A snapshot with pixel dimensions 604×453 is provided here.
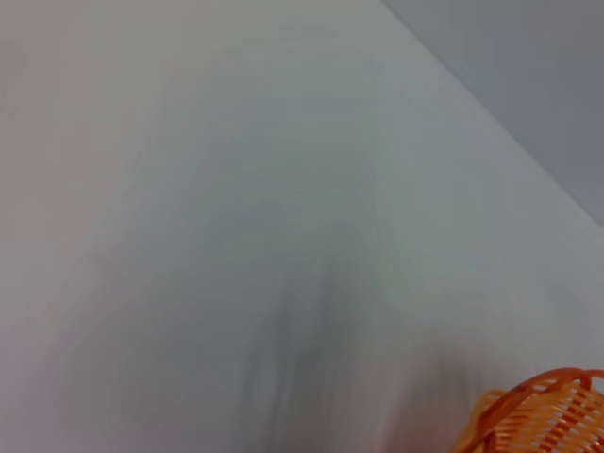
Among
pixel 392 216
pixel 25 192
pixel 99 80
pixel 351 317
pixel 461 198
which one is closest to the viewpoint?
pixel 25 192

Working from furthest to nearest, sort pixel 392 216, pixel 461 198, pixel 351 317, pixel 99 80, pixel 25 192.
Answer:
1. pixel 461 198
2. pixel 392 216
3. pixel 351 317
4. pixel 99 80
5. pixel 25 192

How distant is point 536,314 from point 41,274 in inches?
11.29

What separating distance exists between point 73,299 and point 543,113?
0.340 metres

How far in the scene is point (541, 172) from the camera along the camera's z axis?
1.408 feet

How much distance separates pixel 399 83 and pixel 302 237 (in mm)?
140

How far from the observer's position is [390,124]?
29.2 cm

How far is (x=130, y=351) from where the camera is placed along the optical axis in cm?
15.2

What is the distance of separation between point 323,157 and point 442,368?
0.347 ft

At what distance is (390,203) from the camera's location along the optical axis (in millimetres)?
267

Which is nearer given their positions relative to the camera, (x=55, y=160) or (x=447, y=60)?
(x=55, y=160)

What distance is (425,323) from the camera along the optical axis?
25.5 cm

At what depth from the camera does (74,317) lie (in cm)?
14.4

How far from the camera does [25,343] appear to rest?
0.134m

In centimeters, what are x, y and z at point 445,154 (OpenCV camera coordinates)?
(8.5, -4.2, 32.6)

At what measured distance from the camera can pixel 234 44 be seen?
0.739 ft

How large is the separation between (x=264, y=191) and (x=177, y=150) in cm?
3.7

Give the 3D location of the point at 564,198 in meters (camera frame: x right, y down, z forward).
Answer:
(0.208, -0.024, 0.448)

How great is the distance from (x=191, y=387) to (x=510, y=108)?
310 millimetres

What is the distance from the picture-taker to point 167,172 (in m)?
0.180

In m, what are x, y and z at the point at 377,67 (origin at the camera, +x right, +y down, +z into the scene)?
(0.043, -0.085, 0.303)

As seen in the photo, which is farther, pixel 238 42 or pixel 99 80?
pixel 238 42
